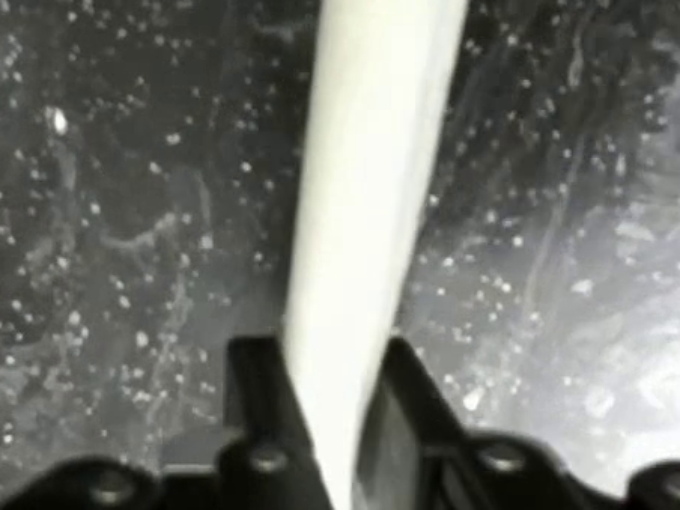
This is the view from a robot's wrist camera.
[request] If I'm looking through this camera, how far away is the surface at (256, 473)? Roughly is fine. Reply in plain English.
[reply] Seen from the camera, the surface at (256, 473) lies at a depth of 13 cm.
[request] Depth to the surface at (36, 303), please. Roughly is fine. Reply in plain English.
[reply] The distance from the camera to the surface at (36, 303) is 20 cm.
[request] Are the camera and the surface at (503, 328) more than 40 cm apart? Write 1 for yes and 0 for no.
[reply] 0
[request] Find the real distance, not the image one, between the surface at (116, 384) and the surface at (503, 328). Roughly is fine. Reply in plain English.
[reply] The direct distance between the surface at (116, 384) and the surface at (503, 328) works out to 7 cm.
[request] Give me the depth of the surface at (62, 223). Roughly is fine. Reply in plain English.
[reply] Measured from the camera, the surface at (62, 223) is 19 cm away.
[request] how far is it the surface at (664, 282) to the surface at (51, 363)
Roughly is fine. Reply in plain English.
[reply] Between the surface at (664, 282) and the surface at (51, 363), the distance is 11 cm.
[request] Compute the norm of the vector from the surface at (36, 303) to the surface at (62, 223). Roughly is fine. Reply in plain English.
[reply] From the surface at (36, 303) to the surface at (62, 223) it is 2 cm.
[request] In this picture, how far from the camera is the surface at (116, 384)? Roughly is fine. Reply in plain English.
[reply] The estimated depth of the surface at (116, 384) from the camera is 20 cm.
